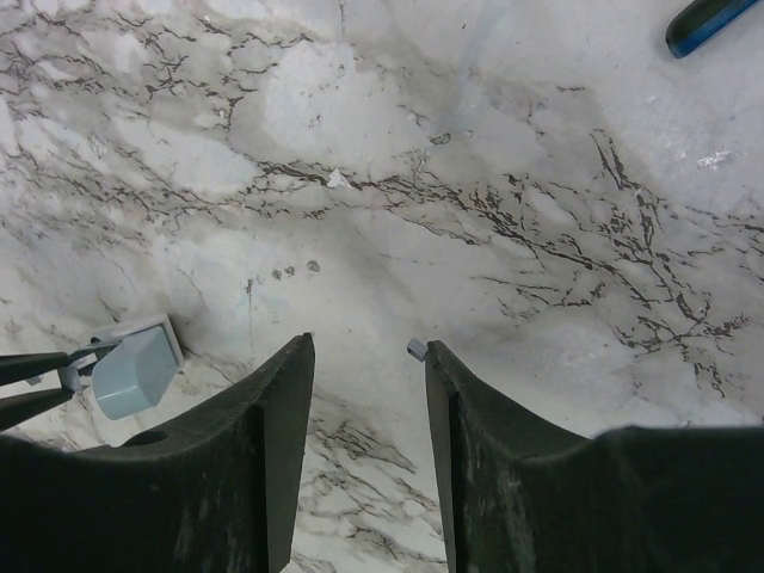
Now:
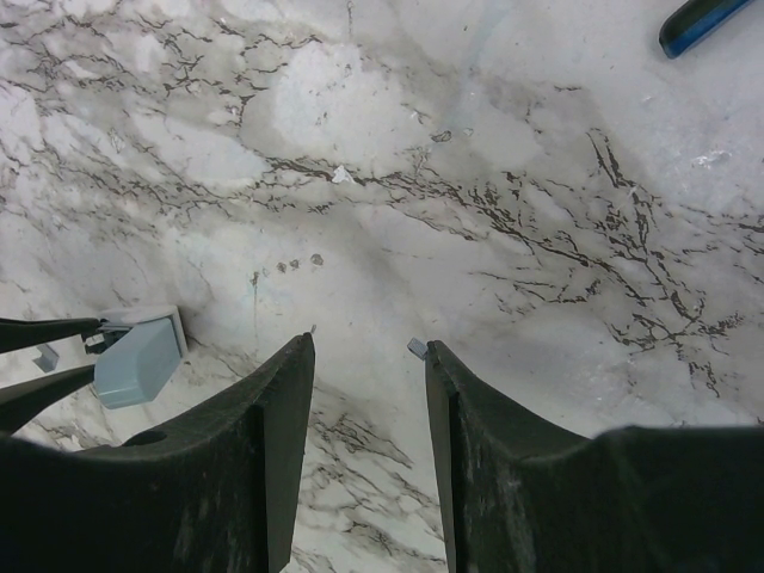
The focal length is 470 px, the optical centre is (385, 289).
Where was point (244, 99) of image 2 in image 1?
[232, 101]
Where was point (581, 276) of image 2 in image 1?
[586, 279]
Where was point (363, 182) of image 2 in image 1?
[360, 186]
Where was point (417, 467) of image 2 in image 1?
[420, 471]
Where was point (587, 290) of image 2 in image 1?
[592, 293]
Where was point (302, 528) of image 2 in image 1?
[305, 534]
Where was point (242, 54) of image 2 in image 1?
[229, 54]
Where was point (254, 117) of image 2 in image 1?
[244, 120]
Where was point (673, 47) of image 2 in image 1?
[682, 46]
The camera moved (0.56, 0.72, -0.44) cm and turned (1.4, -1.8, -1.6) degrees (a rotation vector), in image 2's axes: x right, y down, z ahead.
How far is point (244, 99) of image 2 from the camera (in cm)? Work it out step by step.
In image 1: (232, 101)
Lens distortion: small
With the camera's turn undone = (232, 101) rotated by (-1.4, 1.8, 1.6) degrees = (255, 112)
Disparity in y = 112 − 99 = 13 px
Pixels from centre = 112 − 289 = -177 px
Depth = (focal length × move down − pixels from centre × move ahead) ÷ disparity = (470 × 0.72 − (-177) × (-0.44)) ÷ 13 = (338.4 − 77.88) ÷ 13 = 260.52 ÷ 13 = 20.0 cm
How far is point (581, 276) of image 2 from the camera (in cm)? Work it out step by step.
In image 1: (586, 279)
Lens distortion: small
With the camera's turn undone = (586, 279) rotated by (-1.4, 1.8, 1.6) degrees = (604, 296)
Disparity in x = 604 − 581 = 23 px
Pixels from centre = 604 − 385 = 219 px
Depth = (focal length × move right − pixels from centre × move ahead) ÷ disparity = (470 × 0.56 − 219 × (-0.44)) ÷ 23 = (263.2 − (-96.36)) ÷ 23 = 359.56 ÷ 23 = 15.6 cm
